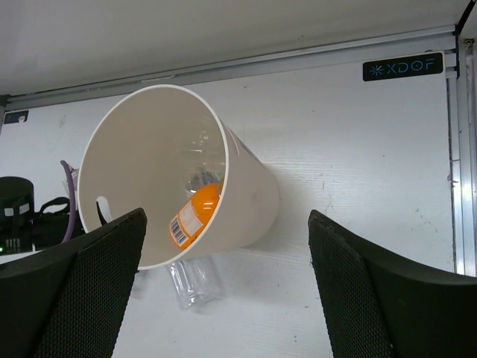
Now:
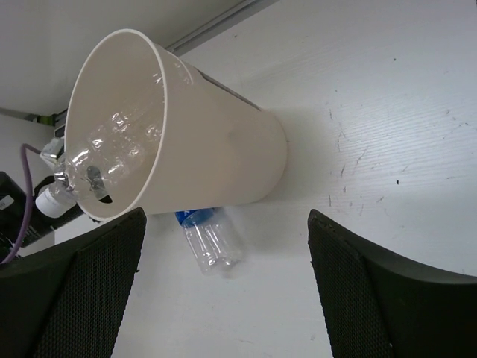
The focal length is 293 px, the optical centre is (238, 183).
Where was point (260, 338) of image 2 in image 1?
out of view
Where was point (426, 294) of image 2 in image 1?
on the gripper
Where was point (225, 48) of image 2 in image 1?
[233, 94]
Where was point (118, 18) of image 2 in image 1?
[132, 36]
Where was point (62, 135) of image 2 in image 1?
[17, 121]
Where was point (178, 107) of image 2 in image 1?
[231, 179]
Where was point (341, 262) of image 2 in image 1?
on the gripper
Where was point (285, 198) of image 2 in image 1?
[269, 249]
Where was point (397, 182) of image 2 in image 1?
hidden
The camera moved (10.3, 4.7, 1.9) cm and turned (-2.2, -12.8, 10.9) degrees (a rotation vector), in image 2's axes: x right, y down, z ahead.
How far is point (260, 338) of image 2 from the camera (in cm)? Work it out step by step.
Match in image 1: out of view, so can't triangulate
Depth ≈ 45.5 cm
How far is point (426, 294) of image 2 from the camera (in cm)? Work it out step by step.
Match in image 1: it moves with the camera, so can't triangulate
Depth ≈ 5.6 cm
